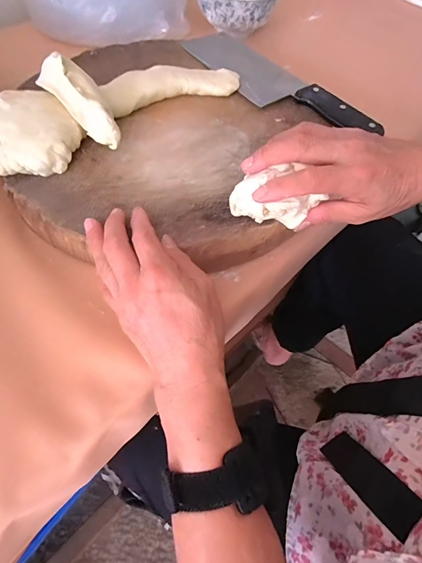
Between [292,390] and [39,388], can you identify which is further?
[292,390]

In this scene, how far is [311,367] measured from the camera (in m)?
0.993

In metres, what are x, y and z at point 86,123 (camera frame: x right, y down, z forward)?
(-0.118, -0.150, 0.310)

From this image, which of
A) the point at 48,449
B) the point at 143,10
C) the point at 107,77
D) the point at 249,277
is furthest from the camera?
the point at 143,10

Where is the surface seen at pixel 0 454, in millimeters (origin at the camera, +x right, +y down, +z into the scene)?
(-140, 116, 219)

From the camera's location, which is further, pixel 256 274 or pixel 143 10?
pixel 143 10

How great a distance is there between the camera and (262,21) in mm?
532

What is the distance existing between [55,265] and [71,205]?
2.21 inches

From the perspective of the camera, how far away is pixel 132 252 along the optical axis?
240mm

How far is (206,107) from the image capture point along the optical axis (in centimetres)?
37.8

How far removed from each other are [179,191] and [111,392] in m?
0.183

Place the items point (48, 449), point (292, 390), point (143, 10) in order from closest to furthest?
point (48, 449)
point (143, 10)
point (292, 390)

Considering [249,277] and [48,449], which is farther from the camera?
[249,277]

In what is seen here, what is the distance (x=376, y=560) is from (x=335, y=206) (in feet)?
0.753

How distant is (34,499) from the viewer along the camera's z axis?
8.60 inches

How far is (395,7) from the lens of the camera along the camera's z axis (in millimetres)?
673

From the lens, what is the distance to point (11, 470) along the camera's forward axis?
217 mm

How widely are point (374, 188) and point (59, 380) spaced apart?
278mm

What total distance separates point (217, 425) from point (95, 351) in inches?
4.48

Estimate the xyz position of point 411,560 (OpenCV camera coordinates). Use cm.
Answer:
(9.8, 13.7, 16.1)

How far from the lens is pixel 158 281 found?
0.220m

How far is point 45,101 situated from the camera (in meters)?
0.312

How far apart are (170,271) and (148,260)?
0.018m
